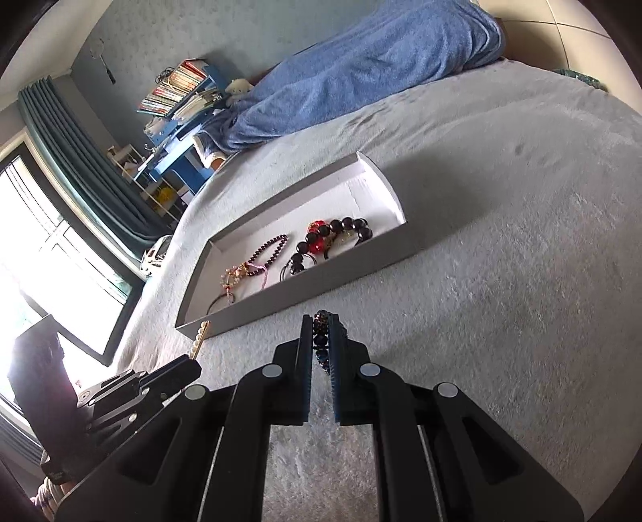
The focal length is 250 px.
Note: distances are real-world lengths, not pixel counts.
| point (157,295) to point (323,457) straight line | 48.3 cm. |
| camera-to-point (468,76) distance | 49.2 cm. |
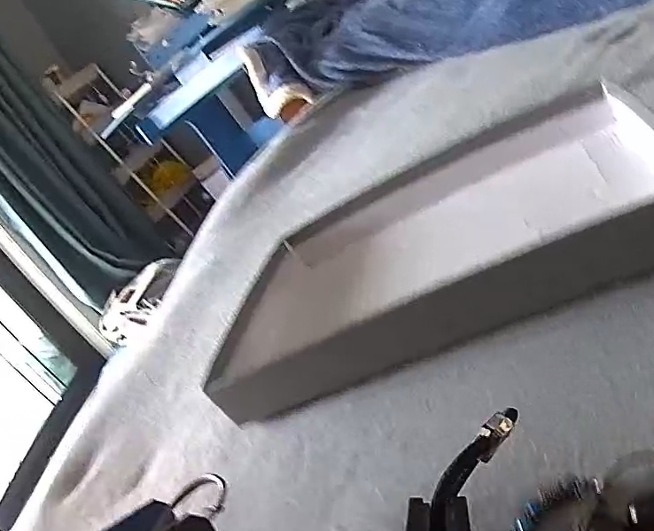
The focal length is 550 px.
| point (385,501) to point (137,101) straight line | 172.0 cm. |
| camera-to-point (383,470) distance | 23.1 cm. |
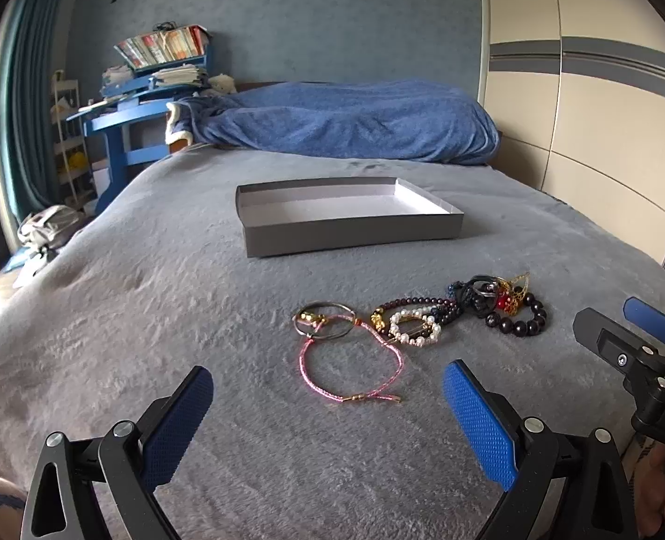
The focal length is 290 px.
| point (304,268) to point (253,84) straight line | 177.3 cm. |
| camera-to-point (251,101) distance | 118.8 cm. |
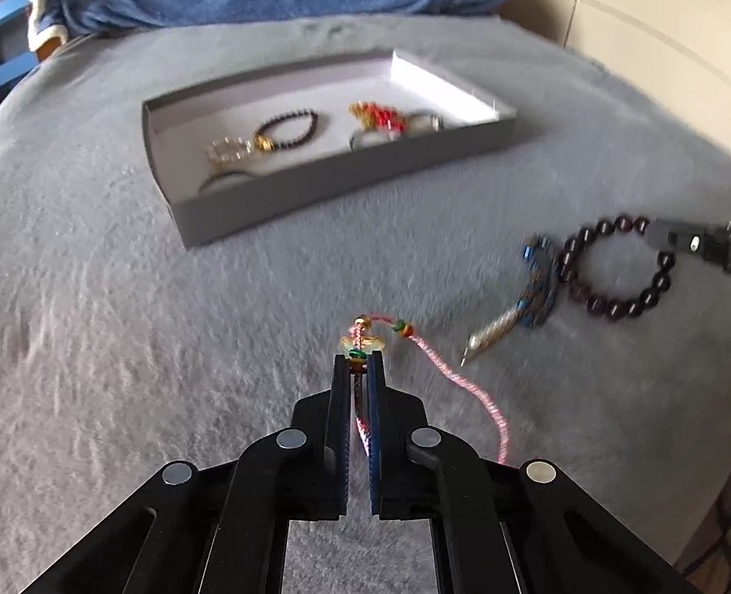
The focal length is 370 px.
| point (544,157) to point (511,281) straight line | 18.2 cm. |
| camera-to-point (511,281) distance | 20.7 cm. |
